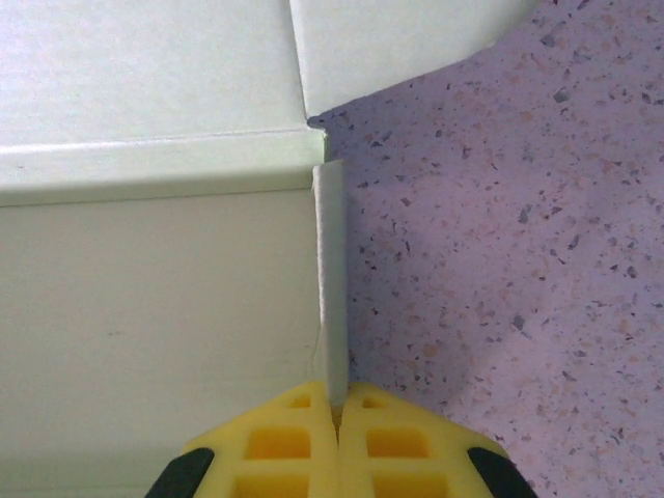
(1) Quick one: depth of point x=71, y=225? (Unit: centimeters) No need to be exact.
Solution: 13 cm
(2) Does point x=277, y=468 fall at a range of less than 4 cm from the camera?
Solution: No
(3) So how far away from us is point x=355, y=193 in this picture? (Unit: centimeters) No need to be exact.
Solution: 13 cm
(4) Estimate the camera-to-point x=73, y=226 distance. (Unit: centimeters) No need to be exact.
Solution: 13 cm
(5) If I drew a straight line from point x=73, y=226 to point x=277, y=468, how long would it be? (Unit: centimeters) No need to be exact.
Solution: 11 cm
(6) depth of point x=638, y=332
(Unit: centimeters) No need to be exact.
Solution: 12 cm
